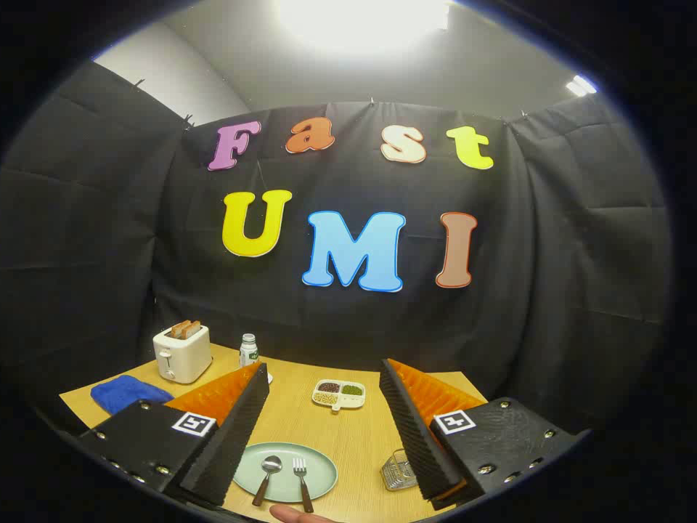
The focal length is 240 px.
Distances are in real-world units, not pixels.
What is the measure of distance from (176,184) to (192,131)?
26.7cm

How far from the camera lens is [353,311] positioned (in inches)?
21.71

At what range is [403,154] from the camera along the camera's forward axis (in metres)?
0.541

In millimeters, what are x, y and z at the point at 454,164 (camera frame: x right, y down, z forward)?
(273, -280, 514)

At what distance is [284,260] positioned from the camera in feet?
1.862

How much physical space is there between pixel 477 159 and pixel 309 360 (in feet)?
2.470

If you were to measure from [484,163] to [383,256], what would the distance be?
411mm

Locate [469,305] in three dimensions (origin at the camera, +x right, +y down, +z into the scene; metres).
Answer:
(0.303, 0.120, 0.530)

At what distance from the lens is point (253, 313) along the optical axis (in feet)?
1.886

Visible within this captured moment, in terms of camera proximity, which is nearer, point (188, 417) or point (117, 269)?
point (188, 417)

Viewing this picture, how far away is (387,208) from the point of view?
21.40 inches

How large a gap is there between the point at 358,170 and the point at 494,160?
384 millimetres

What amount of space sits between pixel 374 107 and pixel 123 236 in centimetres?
88.5

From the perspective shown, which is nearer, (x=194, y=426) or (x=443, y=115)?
(x=194, y=426)

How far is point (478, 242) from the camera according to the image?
0.518 m

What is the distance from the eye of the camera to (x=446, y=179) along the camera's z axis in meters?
0.525

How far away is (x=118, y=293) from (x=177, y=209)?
376 millimetres

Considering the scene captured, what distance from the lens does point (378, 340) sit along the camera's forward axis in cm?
54.2

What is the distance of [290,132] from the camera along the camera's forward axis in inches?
22.76

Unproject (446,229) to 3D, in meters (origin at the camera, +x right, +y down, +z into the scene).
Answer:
(0.232, -0.088, 0.527)
